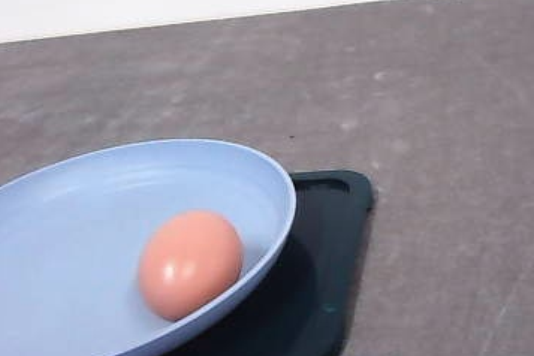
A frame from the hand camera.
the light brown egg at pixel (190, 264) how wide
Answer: 0.048 m
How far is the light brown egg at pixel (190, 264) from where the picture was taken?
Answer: 0.290 m
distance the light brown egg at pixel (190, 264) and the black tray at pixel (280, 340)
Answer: 0.051 m
